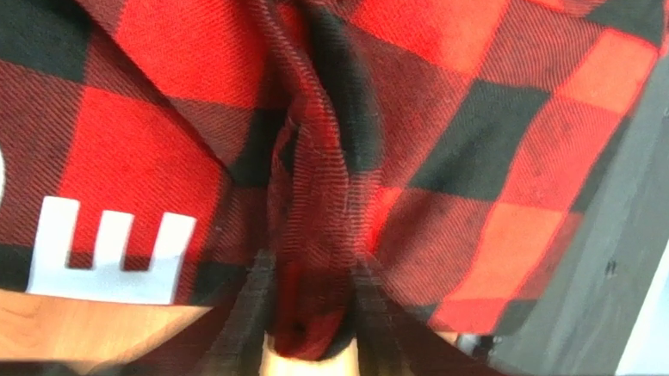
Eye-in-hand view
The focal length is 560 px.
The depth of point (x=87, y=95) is 5 in.
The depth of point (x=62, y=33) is 5 in.
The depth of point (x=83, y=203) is 5 in.
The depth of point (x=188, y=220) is 6 in.
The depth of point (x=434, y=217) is 7 in.
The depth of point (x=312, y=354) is 5 in.
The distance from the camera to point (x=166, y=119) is 5 in.
